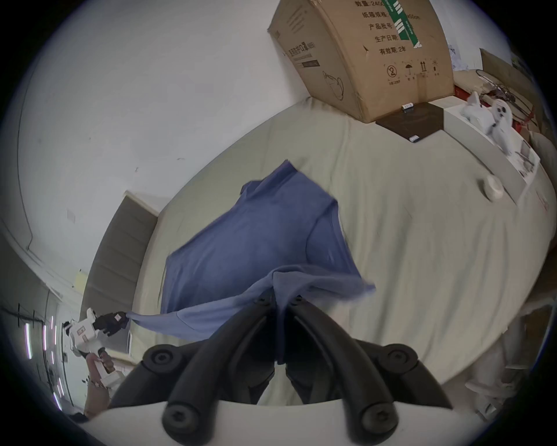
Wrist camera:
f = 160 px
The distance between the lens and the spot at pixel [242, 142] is 0.86 meters.
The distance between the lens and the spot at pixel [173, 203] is 1.04 meters.
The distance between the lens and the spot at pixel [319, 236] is 0.30 meters.
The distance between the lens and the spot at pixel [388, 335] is 0.16 meters.
